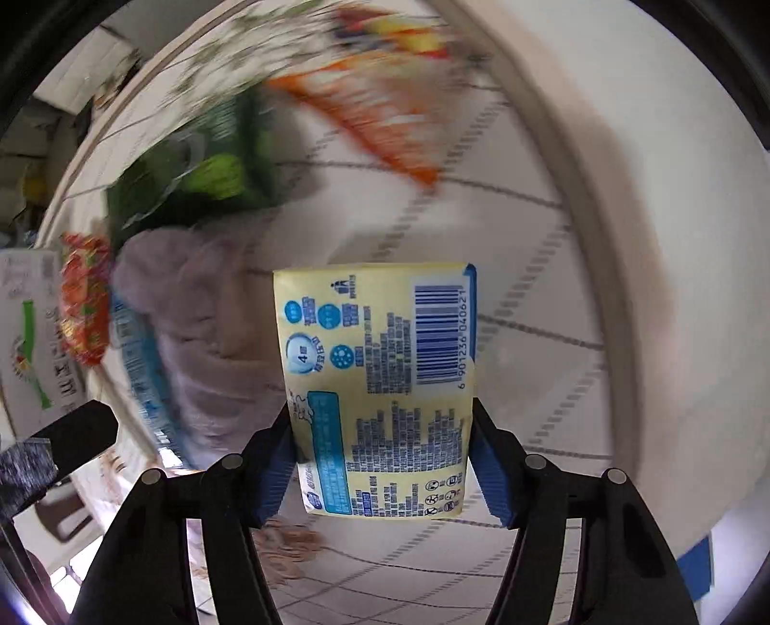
I'm about to grab the yellow tissue pack at pixel [378, 343]. How wide is it? Roughly 5.8 cm.
Of the two, the yellow tissue pack at pixel [378, 343] and the green packet at pixel [212, 168], which one is farther back? The green packet.
